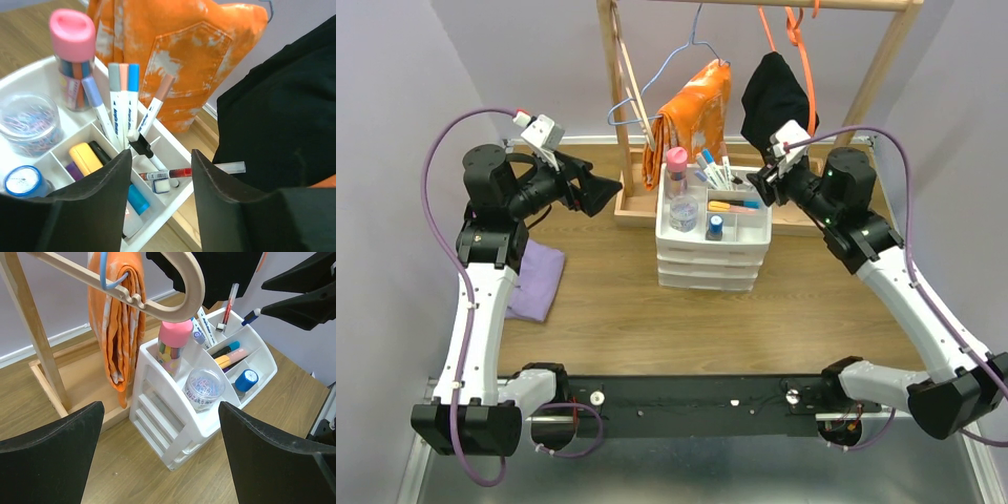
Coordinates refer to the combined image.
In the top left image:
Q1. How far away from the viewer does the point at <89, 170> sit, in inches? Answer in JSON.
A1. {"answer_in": 8.8}

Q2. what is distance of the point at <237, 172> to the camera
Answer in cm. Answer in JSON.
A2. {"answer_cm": 20.8}

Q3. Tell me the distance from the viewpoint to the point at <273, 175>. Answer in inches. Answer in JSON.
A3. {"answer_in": 7.2}

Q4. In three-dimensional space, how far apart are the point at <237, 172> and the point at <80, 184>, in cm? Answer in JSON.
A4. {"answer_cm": 16.4}

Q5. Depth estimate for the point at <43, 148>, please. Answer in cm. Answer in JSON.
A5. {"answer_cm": 23.3}

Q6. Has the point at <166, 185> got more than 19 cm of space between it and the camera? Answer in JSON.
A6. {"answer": true}

